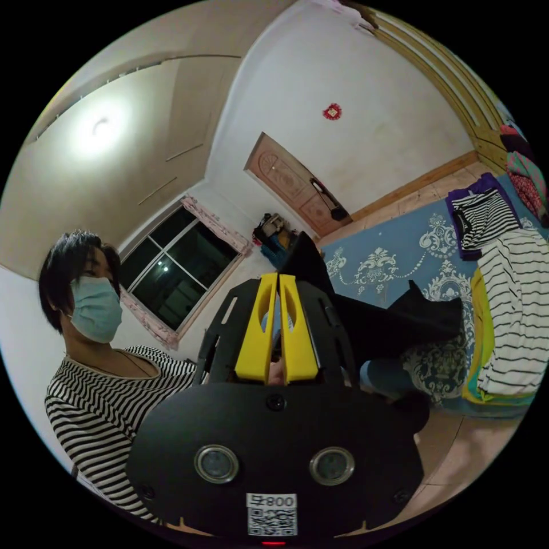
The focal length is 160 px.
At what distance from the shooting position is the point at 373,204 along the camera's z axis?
2.428 m

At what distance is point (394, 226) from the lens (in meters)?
0.893

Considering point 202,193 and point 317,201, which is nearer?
point 317,201

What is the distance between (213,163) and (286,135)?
220.4 centimetres

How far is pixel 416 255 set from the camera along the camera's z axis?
0.631 meters

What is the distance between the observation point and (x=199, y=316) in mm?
3330

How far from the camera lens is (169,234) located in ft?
11.674

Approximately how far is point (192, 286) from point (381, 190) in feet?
14.559

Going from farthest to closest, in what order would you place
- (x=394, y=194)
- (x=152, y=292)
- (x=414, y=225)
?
(x=152, y=292) > (x=394, y=194) > (x=414, y=225)

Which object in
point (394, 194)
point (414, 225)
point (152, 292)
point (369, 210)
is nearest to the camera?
point (414, 225)

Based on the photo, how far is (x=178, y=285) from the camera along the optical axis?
11.416ft

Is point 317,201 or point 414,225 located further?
point 317,201

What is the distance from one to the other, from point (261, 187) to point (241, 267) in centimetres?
197.0

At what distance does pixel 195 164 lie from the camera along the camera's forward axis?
3.043m

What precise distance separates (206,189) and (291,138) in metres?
2.807

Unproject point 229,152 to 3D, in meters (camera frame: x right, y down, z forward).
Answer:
(-1.102, -2.958, 2.975)

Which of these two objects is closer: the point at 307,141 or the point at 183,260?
the point at 307,141

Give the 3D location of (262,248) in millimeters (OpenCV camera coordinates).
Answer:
(-338, -778, 3972)

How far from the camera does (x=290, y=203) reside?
3.431m

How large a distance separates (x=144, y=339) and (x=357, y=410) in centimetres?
413.1

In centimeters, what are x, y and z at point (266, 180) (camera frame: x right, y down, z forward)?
(-21.6, -225.3, 326.5)

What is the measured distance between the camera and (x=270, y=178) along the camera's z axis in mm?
3190

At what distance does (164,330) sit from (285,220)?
3.749 meters
